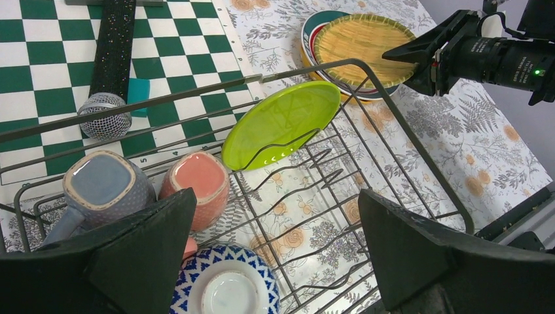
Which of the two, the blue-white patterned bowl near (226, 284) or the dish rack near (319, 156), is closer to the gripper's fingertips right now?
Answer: the blue-white patterned bowl
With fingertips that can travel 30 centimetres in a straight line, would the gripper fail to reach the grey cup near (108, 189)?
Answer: no
